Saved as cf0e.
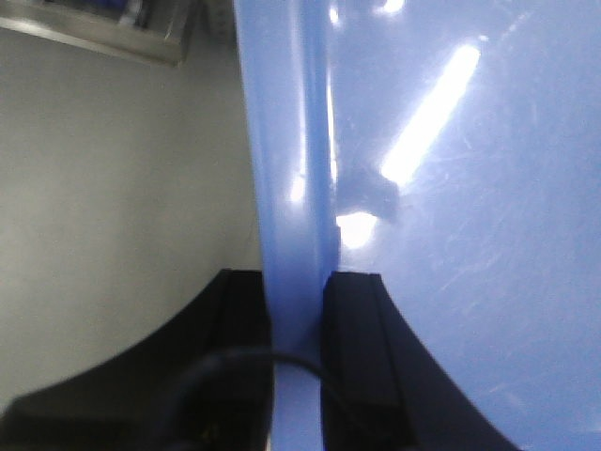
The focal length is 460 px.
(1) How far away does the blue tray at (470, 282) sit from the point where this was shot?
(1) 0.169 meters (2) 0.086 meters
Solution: 1
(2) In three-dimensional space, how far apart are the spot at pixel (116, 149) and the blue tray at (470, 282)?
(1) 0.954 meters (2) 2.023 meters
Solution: 1
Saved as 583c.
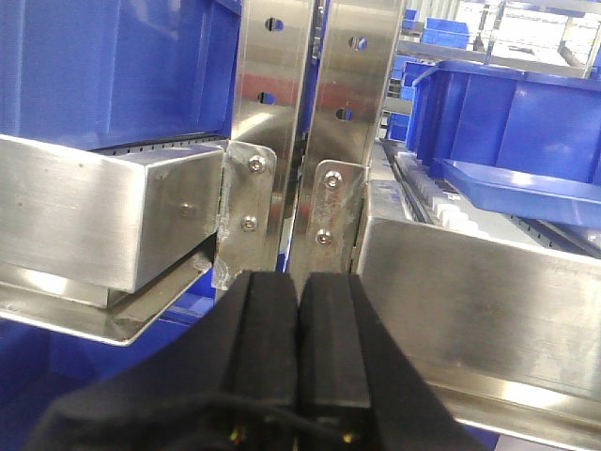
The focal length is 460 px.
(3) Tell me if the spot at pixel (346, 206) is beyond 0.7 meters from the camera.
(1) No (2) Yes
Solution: 1
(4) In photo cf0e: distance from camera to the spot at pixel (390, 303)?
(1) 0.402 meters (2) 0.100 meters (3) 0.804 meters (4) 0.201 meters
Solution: 2
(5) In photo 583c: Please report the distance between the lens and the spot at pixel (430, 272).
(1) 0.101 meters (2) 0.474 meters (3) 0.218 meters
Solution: 3
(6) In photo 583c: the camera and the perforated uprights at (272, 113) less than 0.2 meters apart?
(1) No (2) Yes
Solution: 1
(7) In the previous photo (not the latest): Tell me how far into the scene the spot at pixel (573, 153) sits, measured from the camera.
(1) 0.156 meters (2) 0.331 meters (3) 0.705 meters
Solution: 1
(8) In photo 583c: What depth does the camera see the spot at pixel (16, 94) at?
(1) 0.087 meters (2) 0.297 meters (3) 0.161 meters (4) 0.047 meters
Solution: 2
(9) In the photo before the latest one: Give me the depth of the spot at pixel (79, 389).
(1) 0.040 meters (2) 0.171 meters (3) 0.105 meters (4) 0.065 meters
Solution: 4
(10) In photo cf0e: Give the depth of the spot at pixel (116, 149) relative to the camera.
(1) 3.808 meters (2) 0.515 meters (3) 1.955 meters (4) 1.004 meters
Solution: 4
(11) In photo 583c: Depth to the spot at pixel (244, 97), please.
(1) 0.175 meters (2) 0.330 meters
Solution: 2
